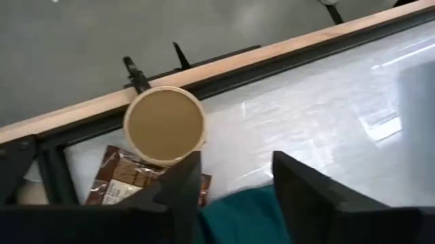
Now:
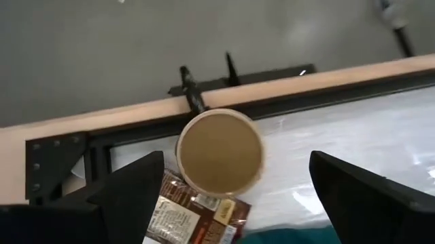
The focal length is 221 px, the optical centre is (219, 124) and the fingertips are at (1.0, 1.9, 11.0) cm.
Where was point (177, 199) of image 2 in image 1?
[140, 183]
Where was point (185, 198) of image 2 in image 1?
[148, 180]
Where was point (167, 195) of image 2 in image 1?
[131, 182]
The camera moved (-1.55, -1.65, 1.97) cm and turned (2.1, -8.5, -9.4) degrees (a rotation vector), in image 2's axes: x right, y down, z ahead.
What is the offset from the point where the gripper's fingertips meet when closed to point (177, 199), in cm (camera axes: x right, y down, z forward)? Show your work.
Match in image 1: (140, 183)
Lens distortion: small
Without the rotation = (140, 183) rotated by (-2.1, 8.5, 9.4) degrees = (166, 178)
Parallax in y = 178 - 199 = -21 px
Pixels from centre = 178 - 124 = 54 px
Depth = (focal length * move down - pixels from centre * move ahead) / parallax = (221 * (-1.65) - 54 * 1.97) / (-21) = (-364.65 - 106.38) / (-21) = -471.03 / (-21) = 22.4 cm
Right of the camera = (x - centre x) * depth / focal length = (177 - 219) * 22.4 / 221 = -4.3 cm
Down from the camera = (y - centre y) * depth / focal length = (199 - 124) * 22.4 / 221 = 7.6 cm
From the fingertips = (right, down, depth) - fingertips = (-4.3, 7.6, 22.4) - (1.0, 1.9, 11.0) = (-5.3, 5.7, 11.4) cm
If I closed now, would that point be between the fingertips? no
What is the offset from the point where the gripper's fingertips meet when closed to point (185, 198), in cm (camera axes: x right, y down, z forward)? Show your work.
Match in image 1: (148, 180)
Lens distortion: small
Without the rotation = (148, 180) rotated by (-2.1, 8.5, 9.4) degrees = (174, 177)
Parallax in y = 177 - 198 = -21 px
Pixels from centre = 177 - 124 = 53 px
Depth = (focal length * move down - pixels from centre * move ahead) / parallax = (221 * (-1.65) - 53 * 1.97) / (-21) = (-364.65 - 104.41) / (-21) = -469.06 / (-21) = 22.3 cm
Right of the camera = (x - centre x) * depth / focal length = (185 - 219) * 22.3 / 221 = -3.4 cm
Down from the camera = (y - centre y) * depth / focal length = (198 - 124) * 22.3 / 221 = 7.5 cm
From the fingertips = (right, down, depth) - fingertips = (-3.4, 7.5, 22.3) - (1.0, 1.9, 11.0) = (-4.4, 5.6, 11.3) cm
If I closed now, would that point be between the fingertips? no
